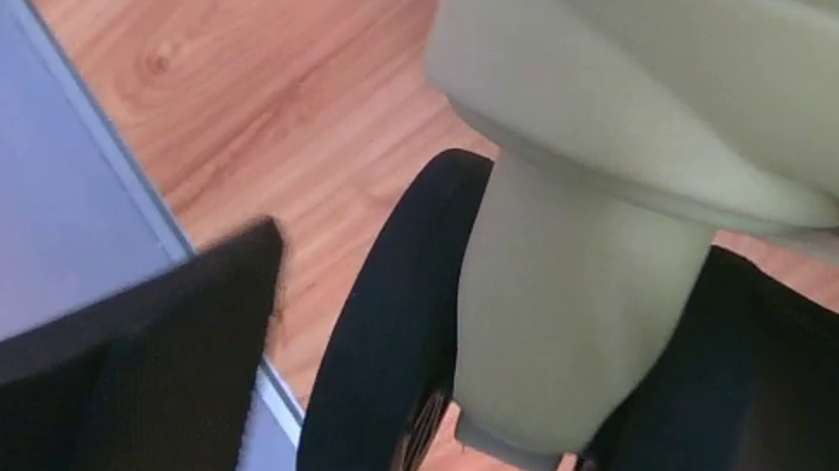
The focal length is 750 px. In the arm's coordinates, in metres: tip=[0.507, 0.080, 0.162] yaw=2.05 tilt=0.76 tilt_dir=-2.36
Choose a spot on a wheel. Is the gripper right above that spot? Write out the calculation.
Wheel: pixel (392, 339)
Spot straight below the gripper: (486, 248)
Offset right in the picture ≈ 0.005 m, ignoring height (the point only appears left of the landing spot because of the viewpoint)
Offset up in the picture ≈ 0.004 m
Picture right, in the arm's axes = (cos(yaw), sin(yaw)) = (cos(2.05), sin(2.05)) = (-0.461, 0.887)
Picture up, in the arm's axes = (-sin(yaw), cos(yaw)) = (-0.887, -0.461)
Move = offset right · picture right + offset up · picture up = 0.005 · (-0.461, 0.887) + 0.004 · (-0.887, -0.461) = (-0.006, 0.003) m
New position = tip + move = (0.507, 0.080) + (-0.006, 0.003) = (0.501, 0.083) m
Distance to move = √((-0.006)² + 0.003²) = 0.007 m
Lined up (within 0.02 m)? 0.007 < 0.02, so yes
